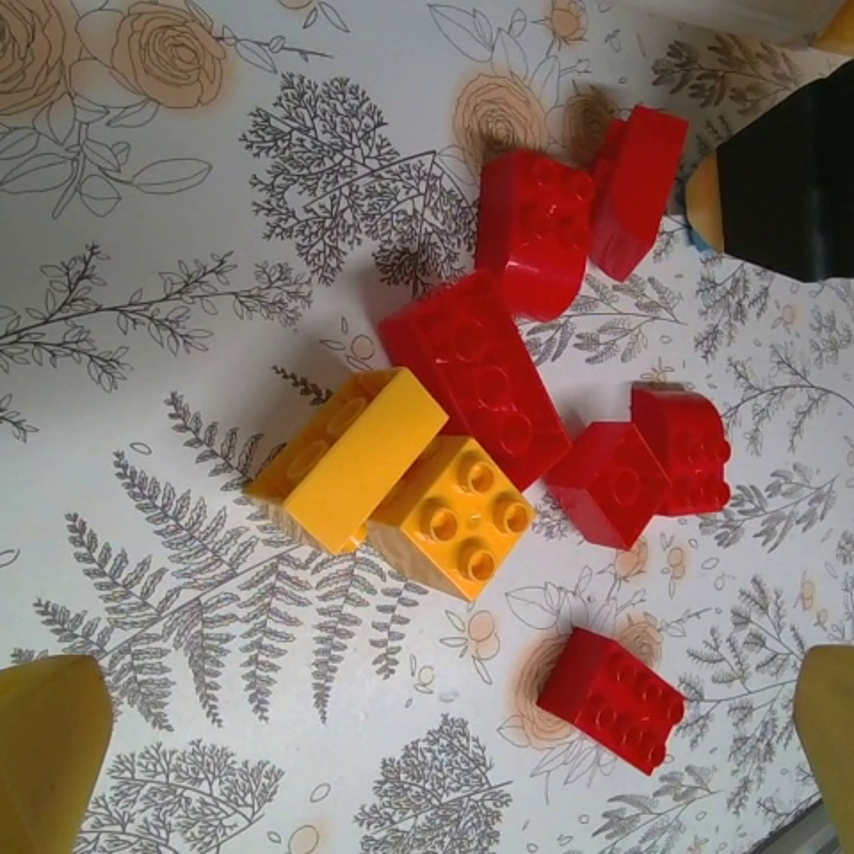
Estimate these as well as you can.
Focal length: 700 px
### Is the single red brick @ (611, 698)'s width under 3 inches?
Yes

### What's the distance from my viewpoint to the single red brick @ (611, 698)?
Close to 236 millimeters.

